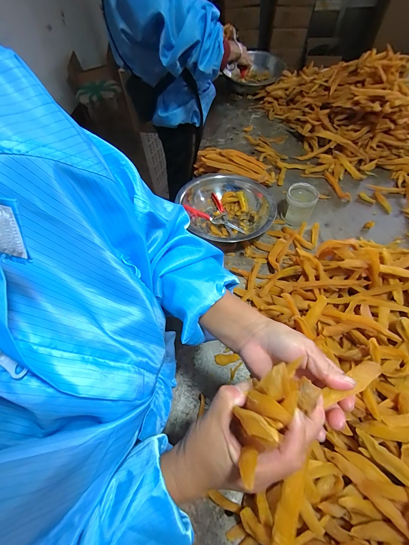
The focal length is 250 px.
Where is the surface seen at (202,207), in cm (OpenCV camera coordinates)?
(-0.5, -21.0, 79.9)

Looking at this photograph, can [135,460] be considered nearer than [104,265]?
No

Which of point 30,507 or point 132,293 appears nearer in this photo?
point 30,507

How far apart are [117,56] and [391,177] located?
1.036m

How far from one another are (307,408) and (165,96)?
3.501 ft

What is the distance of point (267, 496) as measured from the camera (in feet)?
1.224

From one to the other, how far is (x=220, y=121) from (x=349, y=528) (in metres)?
1.262

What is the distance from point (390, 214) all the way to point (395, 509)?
0.724 m

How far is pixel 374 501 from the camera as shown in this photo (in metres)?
0.332

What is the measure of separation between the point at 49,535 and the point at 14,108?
0.304 metres

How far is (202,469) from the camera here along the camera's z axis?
21.3cm

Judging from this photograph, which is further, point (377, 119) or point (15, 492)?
point (377, 119)

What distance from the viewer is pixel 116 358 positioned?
0.683ft

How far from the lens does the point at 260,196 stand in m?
0.753

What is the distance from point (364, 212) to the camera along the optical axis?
0.774 metres

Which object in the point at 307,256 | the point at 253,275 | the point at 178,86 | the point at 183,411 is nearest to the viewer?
the point at 183,411

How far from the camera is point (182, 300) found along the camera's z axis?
0.293 metres

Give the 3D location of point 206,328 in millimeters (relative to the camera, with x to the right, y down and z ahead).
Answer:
(2, 69, 309)

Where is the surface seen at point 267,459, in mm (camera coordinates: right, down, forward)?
(49, 145, 193)

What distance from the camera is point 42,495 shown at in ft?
0.540

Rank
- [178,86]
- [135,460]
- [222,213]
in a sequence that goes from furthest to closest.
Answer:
[178,86]
[222,213]
[135,460]

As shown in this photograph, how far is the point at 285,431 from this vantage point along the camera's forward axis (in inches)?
7.75

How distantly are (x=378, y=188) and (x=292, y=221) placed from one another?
33.5 cm
